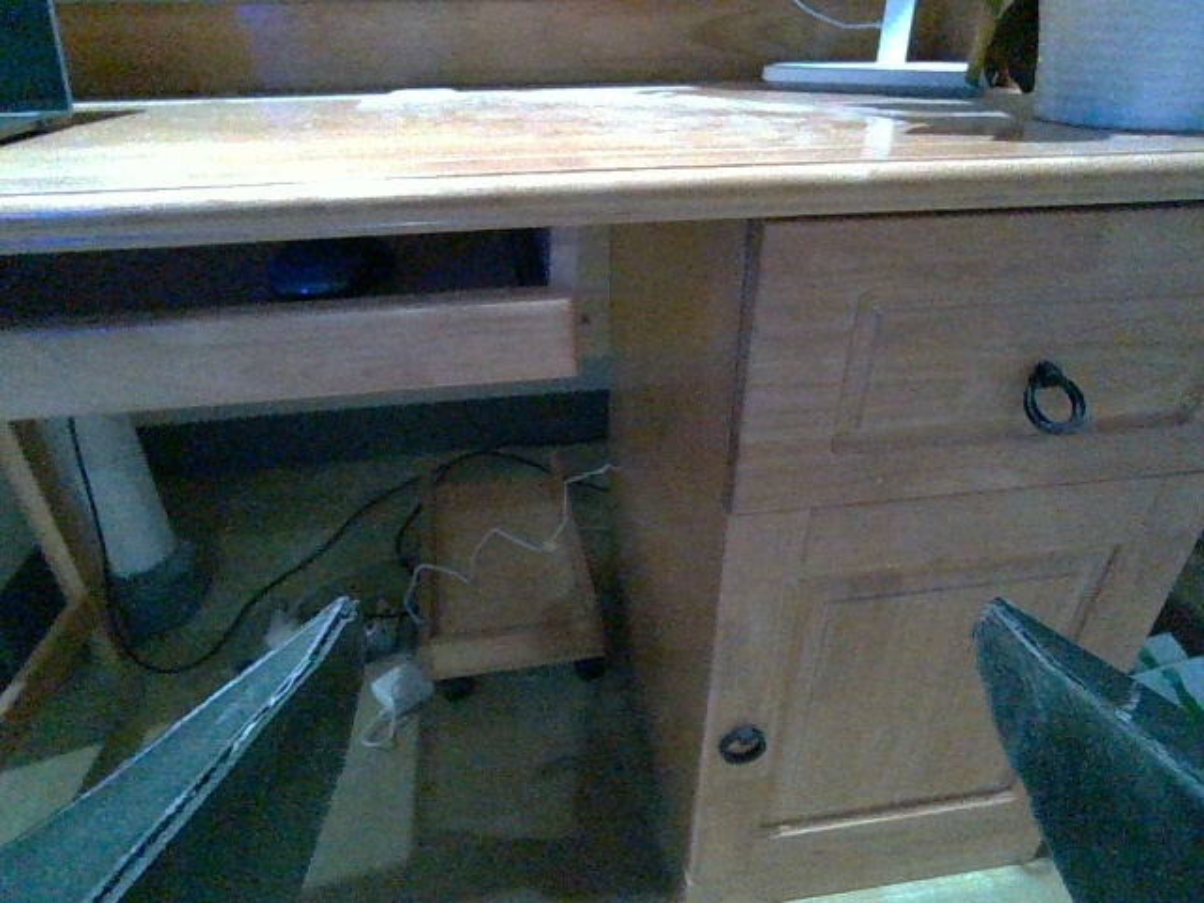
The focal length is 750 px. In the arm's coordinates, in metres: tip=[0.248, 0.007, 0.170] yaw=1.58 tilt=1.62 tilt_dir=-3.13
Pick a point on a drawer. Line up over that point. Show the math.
Drawer: pixel (900, 330)
Going straight down, the gripper lands at: (661, 631)
Error right in the picture ≈ 0.165 m
Error up in the picture ≈ 0.358 m
Picture right, in the arm's axes = (cos(yaw), sin(yaw)) = (cos(1.58), sin(1.58)) = (-0.009, 1.000)
Picture up, in the arm's axes = (-sin(yaw), cos(yaw)) = (-1.000, -0.009)
Move = error right × picture right + error up × picture up = 0.165 × (-0.009, 1.000) + 0.358 × (-1.000, -0.009) = (-0.359, 0.162) m
Target = tip + move = (0.248, 0.007) + (-0.359, 0.162) = (-0.111, 0.169) m
Distance to move = √((-0.359)² + 0.162²) = 0.394 m
Lined up already (within 0.02 m)? 0.394 ≥ 0.02, so no
